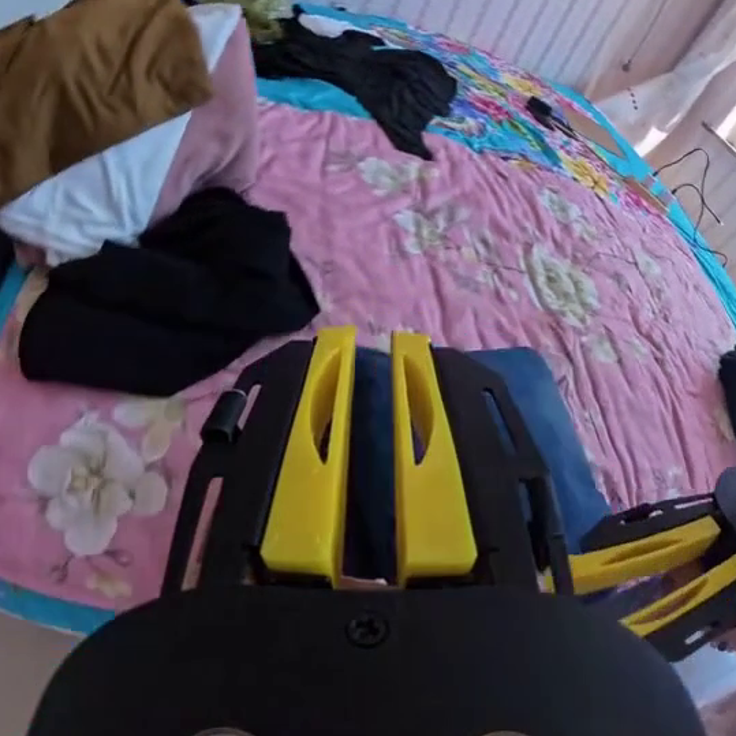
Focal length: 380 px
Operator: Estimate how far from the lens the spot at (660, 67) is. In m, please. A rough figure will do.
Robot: Approx. 1.34 metres
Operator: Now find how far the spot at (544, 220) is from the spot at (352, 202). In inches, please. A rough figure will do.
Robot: Approx. 17 inches
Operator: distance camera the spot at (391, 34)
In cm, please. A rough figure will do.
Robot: Approx. 120 centimetres
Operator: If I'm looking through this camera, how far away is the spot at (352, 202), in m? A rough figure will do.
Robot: Approx. 0.59 metres
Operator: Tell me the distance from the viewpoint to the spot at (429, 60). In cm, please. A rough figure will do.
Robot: Approx. 94 centimetres
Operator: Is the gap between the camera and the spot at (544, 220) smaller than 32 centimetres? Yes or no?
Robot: No
